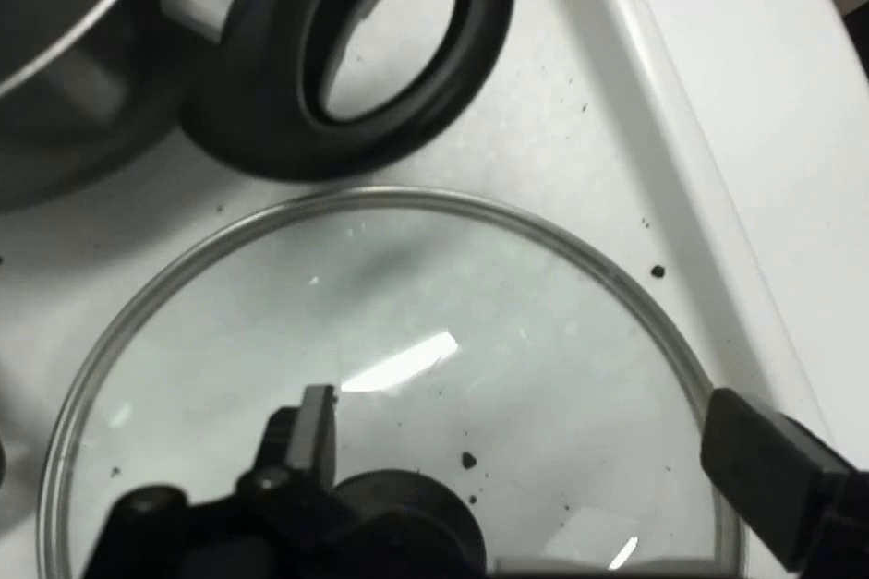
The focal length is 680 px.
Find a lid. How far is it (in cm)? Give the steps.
Position in the image: (415, 296)
Endpoints: (61, 418), (699, 368)
Size in the image = sqrt((699 - 61)**2 + (418 - 368)**2) = 640 px
Actual size ~ 23.6 cm
Distance from the camera = focal length * actual size / size in the image = 680 * 23.6 / 640 = 25.1 cm
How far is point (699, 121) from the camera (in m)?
0.262
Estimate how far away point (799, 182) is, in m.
0.261
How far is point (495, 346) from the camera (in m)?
0.254
